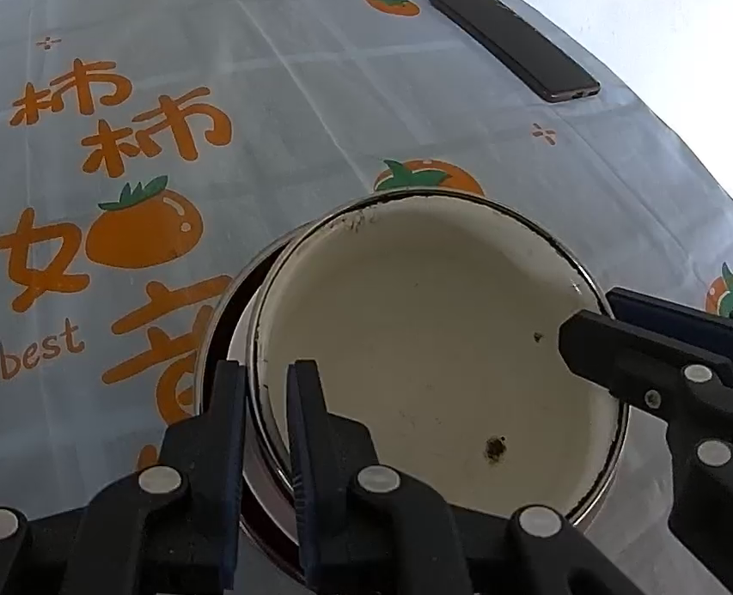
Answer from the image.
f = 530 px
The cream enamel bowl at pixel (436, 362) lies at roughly 16.2cm from the camera.
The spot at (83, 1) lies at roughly 34.0cm from the camera.
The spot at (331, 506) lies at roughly 8.0cm from the camera.
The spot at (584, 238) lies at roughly 28.2cm from the camera.
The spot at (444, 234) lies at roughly 16.1cm from the camera.
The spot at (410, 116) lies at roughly 31.2cm from the camera.
